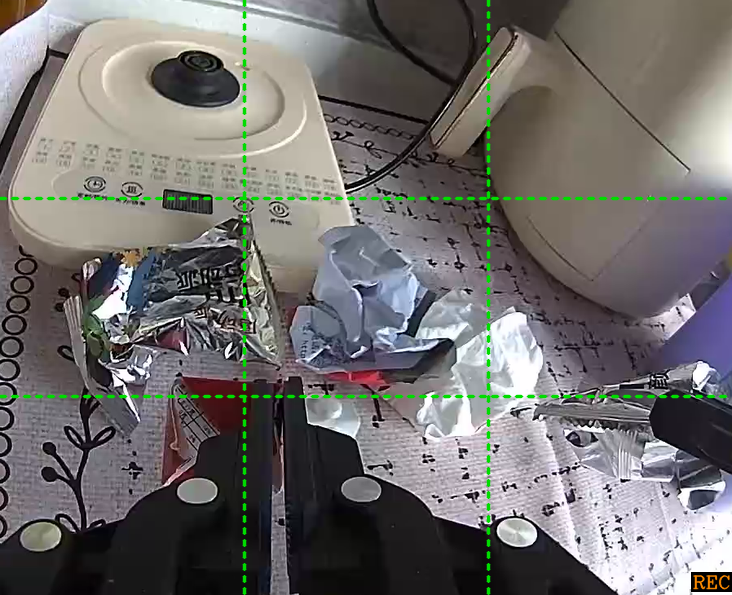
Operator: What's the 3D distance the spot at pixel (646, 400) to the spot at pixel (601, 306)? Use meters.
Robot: 0.216 m.
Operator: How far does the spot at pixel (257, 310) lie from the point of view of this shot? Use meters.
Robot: 0.179 m.
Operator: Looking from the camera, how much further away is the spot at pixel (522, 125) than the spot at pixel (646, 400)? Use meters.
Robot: 0.178 m.
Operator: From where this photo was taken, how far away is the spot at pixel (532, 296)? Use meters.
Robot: 0.338 m.
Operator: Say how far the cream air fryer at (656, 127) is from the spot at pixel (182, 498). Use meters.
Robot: 0.309 m.
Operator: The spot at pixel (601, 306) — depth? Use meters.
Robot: 0.376 m.
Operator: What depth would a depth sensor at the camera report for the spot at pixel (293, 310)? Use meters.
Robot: 0.233 m.
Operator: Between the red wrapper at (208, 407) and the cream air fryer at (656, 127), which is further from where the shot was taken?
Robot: The cream air fryer.
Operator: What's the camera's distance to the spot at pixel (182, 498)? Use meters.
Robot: 0.074 m.
